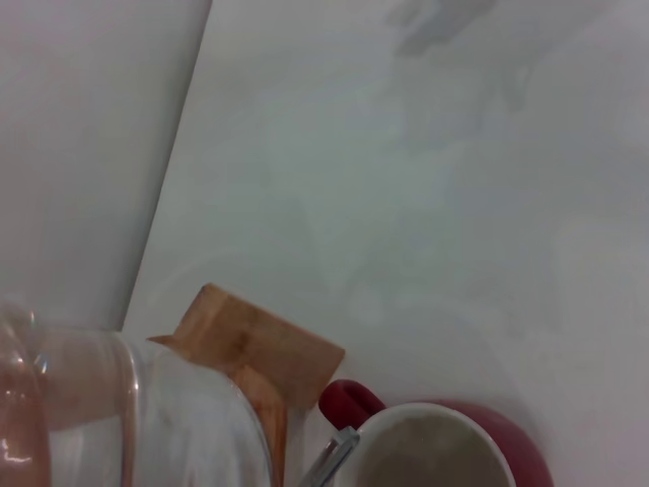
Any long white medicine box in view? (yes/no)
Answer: no
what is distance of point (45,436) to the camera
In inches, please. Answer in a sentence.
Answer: Point (45,436) has a depth from the camera of 7.1 in.
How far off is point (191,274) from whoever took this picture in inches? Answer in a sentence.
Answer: The distance between the lens and point (191,274) is 16.7 in.
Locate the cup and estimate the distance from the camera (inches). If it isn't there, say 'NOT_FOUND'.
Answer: (446,450), 11.2 in
